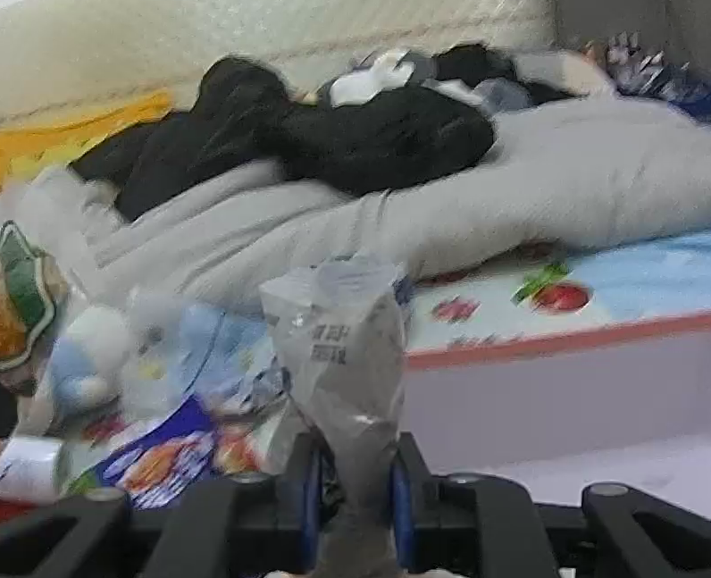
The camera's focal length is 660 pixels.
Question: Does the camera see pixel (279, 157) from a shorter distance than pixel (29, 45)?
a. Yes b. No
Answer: a

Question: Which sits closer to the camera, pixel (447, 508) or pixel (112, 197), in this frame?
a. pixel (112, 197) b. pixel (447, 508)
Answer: b

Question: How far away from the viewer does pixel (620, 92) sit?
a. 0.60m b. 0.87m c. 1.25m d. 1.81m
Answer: d

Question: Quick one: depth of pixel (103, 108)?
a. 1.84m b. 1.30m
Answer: a

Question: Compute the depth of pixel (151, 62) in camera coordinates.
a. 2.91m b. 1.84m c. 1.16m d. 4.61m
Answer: b

